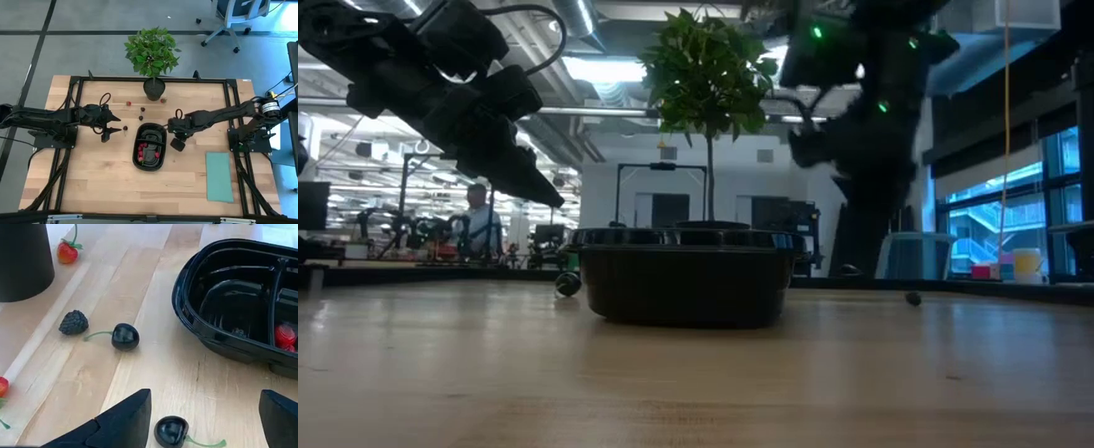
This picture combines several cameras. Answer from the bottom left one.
Query: Would lining up on the dark cherry at <170, 432> mean heading right? True or false?
Result: False.
Query: I need to know whether the blackberry at <75, 322> is less than 30 cm from the hand's fingertips. True or false?
Result: True.
Query: Is the dark cherry at <170, 432> still farther away than 3 cm along the line the tool tip is pointing? True or false?
Result: True.
